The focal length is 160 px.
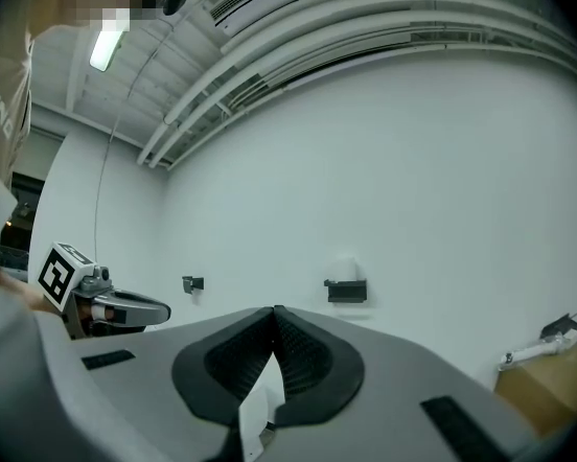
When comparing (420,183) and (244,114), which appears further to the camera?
(244,114)

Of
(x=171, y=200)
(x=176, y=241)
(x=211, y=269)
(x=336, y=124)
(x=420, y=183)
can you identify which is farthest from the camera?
(x=171, y=200)

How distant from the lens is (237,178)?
1105mm

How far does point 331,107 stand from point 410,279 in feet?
3.504

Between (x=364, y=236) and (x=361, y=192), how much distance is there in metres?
0.209

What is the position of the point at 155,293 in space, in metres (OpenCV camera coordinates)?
(-1.536, 0.742, 1.415)

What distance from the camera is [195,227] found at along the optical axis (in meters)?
1.242

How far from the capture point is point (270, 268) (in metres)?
0.852

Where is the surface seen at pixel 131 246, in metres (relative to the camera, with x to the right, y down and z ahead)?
(-1.747, 0.182, 1.285)

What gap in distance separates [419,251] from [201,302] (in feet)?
4.580

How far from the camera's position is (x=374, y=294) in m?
0.614

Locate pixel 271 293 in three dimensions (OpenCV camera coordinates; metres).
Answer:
(-0.090, 0.338, 0.822)

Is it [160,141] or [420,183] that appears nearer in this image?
[420,183]

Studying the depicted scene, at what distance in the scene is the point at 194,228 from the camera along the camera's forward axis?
4.091 feet

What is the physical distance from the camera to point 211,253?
42.90 inches

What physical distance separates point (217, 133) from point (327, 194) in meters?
1.414

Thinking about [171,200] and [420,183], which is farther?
[171,200]

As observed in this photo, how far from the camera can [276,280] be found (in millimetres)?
823

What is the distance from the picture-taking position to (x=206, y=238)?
1.146m

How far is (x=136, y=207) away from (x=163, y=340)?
88.12 inches

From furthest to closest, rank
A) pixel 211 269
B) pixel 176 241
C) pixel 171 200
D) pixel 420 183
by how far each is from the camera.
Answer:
pixel 171 200 > pixel 176 241 > pixel 211 269 > pixel 420 183

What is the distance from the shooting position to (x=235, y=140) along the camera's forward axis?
1.226 meters

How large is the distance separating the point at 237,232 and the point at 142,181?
1.726 metres
